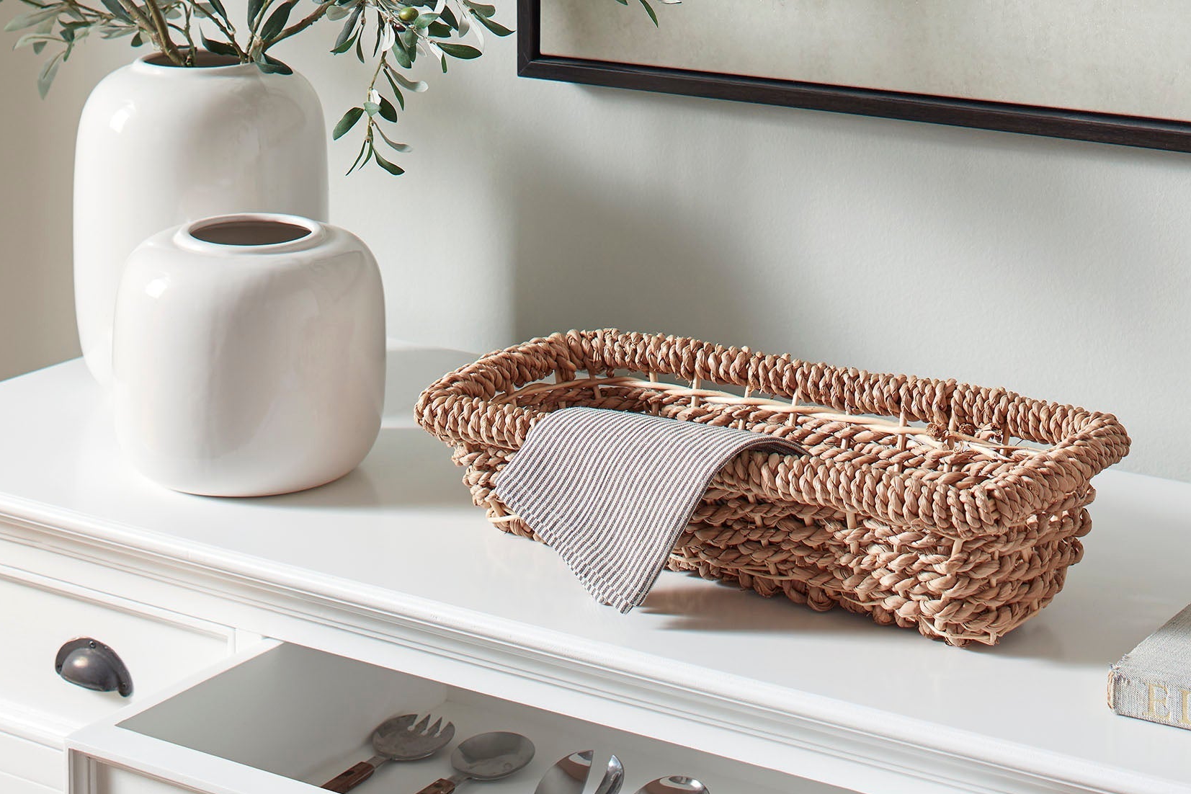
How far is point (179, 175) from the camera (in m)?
2.93
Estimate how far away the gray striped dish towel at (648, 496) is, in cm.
254.7
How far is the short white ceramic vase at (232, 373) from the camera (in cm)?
272.4
